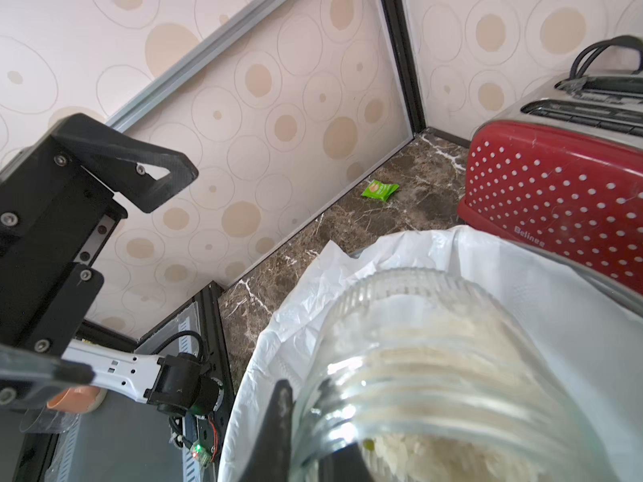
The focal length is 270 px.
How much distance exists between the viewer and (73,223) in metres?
0.156

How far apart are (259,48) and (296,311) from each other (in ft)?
1.766

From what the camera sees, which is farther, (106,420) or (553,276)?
(106,420)

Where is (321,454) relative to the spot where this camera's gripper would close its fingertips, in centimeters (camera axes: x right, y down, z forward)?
(0.5, 0.0, -2.7)

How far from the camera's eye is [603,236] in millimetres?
326

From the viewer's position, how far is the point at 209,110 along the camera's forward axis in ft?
1.828

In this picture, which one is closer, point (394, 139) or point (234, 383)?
point (234, 383)

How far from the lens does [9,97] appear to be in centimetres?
41.5

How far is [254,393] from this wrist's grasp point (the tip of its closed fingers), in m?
0.133

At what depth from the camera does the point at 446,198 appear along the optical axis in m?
0.586

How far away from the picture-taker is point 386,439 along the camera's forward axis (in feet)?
0.210

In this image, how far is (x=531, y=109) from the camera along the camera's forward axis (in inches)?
14.72

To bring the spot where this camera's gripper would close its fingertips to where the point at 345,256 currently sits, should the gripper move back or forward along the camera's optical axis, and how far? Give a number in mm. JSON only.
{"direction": "forward", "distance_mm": 133}

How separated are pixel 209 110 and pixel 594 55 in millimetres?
615

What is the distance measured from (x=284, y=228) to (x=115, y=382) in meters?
0.504

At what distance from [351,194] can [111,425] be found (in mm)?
798

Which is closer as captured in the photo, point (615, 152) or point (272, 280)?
point (615, 152)

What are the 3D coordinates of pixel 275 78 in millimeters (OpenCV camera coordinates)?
(-101, -331, 583)

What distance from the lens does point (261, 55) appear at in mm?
549

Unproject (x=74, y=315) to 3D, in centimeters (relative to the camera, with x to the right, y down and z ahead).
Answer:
(-14.7, 4.2, 15.2)

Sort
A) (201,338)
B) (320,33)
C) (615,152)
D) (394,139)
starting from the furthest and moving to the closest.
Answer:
(394,139) → (201,338) → (320,33) → (615,152)

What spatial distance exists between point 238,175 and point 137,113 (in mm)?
232

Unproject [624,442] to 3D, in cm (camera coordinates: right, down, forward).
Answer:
(18.2, 11.4, 17.4)

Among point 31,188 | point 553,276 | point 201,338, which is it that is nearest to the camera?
point 31,188

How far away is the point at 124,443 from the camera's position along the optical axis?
576mm

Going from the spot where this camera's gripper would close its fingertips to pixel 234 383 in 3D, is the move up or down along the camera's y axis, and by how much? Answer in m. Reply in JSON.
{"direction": "down", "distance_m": 0.225}

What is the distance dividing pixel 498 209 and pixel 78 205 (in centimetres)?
51.2
